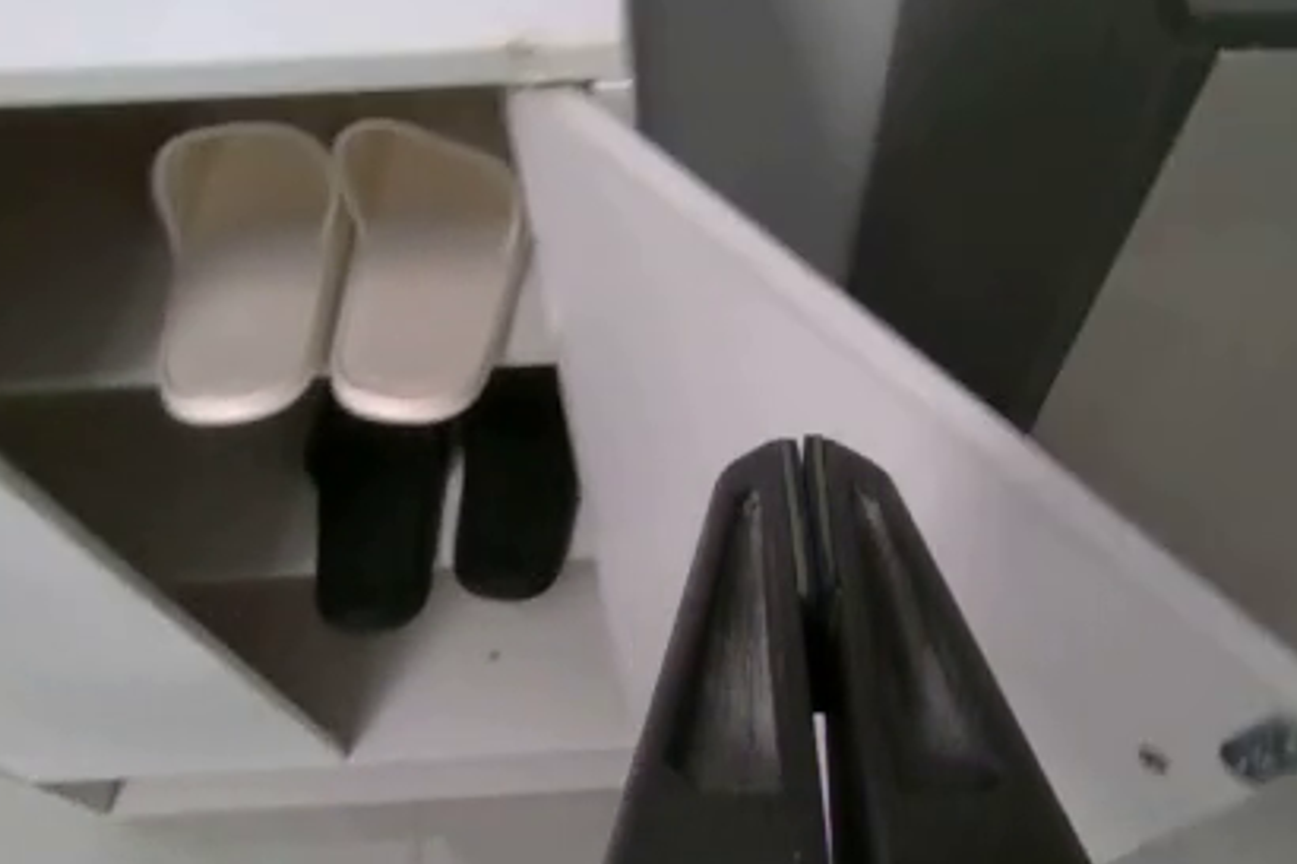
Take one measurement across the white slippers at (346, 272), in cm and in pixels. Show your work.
Real size ≈ 17.4 cm
Opposite edges: (175, 272), (520, 272)
Size in pixels = 520 - 175 = 345 px
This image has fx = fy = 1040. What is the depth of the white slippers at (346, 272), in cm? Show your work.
Depth = focal length × real size / size in pixels = 1040 × 17.4 / 345 = 52.5 cm
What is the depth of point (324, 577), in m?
0.71
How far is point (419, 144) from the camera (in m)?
0.53
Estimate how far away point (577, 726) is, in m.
0.90
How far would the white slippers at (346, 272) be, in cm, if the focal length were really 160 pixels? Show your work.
Depth = focal length × real size / size in pixels = 160 × 17.4 / 345 = 8.1 cm
